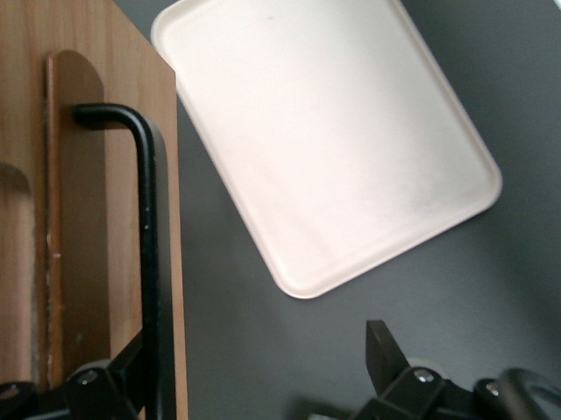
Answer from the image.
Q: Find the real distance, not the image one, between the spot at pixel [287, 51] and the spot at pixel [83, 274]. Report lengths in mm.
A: About 341 millimetres
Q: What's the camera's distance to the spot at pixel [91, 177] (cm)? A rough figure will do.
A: About 15 centimetres
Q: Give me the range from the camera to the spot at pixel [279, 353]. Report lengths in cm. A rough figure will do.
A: About 39 centimetres
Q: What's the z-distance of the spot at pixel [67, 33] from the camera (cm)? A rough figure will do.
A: About 14 centimetres
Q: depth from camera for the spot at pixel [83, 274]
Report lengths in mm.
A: About 136 millimetres
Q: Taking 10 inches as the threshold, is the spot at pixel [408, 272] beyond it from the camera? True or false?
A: True
